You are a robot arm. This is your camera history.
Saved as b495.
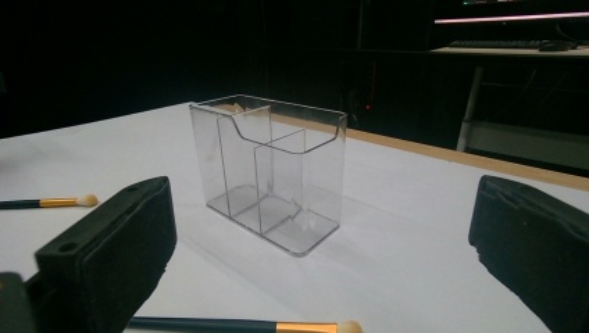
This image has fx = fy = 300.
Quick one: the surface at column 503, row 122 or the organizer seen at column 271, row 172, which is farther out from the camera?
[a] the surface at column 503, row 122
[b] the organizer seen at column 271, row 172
a

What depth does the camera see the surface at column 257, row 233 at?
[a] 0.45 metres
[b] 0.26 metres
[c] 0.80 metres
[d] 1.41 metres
b

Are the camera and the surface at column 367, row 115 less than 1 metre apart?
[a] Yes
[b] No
b

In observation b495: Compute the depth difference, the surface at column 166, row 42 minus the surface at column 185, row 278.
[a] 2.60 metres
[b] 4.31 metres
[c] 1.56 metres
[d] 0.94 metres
d

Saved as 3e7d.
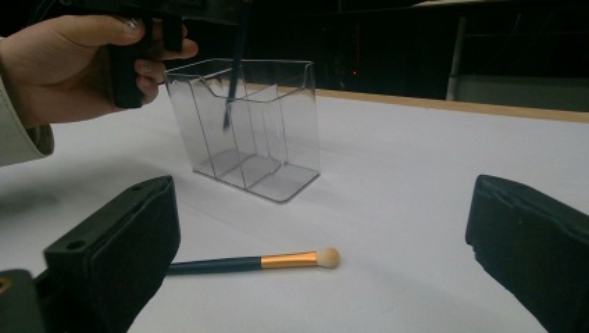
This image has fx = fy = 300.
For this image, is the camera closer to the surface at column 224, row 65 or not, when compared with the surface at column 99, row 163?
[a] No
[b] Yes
b

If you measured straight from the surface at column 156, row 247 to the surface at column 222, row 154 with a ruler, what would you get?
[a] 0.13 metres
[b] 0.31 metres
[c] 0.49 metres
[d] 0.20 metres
d

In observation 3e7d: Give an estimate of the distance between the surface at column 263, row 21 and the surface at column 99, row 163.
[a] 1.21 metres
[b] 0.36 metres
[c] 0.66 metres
a

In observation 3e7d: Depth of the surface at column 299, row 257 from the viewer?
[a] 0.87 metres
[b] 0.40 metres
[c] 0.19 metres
c

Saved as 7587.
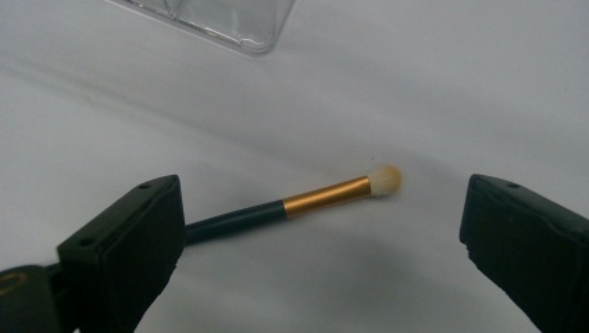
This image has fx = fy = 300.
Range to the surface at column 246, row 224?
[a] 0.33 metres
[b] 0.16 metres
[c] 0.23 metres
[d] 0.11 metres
d

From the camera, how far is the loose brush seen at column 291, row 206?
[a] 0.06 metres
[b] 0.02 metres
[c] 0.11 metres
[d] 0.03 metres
c

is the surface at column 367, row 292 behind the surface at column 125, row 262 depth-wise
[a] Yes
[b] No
a

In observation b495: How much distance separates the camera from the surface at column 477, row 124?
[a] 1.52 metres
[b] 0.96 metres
a

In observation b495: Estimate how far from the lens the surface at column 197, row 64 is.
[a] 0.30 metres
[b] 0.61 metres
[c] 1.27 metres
c

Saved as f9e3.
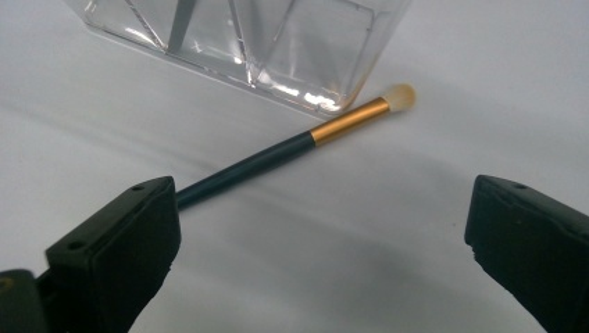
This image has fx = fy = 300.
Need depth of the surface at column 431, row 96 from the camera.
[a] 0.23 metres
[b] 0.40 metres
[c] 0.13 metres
c

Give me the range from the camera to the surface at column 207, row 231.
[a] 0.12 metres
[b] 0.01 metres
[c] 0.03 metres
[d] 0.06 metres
a

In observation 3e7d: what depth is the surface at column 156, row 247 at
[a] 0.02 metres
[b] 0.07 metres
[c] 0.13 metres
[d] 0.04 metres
b

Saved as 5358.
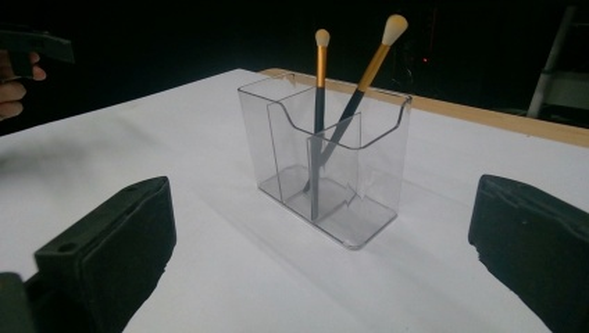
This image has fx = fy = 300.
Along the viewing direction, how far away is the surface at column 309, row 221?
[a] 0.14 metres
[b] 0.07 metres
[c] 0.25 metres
c

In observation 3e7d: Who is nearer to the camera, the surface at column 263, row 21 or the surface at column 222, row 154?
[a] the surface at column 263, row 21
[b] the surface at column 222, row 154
b

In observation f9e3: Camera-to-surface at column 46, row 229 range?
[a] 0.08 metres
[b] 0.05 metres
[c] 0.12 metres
c

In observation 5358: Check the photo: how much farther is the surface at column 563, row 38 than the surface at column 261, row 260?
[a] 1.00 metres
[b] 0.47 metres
a

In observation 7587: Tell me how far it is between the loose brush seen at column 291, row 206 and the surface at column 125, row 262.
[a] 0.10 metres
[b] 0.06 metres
b

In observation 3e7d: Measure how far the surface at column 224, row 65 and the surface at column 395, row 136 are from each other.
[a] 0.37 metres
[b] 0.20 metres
b

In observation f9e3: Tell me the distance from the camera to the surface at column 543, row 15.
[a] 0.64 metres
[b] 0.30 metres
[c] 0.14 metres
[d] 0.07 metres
c

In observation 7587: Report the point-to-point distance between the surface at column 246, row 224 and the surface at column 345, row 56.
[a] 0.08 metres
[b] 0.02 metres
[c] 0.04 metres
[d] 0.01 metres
a

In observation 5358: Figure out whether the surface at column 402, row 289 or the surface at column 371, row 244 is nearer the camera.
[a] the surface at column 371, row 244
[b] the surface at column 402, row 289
b

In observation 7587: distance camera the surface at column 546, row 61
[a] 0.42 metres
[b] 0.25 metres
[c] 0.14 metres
c

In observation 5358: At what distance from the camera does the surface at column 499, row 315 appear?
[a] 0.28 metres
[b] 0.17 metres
b

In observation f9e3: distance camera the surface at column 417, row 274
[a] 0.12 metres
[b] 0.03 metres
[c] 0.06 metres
a

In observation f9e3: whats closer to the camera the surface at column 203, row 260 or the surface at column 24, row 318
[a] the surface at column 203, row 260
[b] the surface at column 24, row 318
b

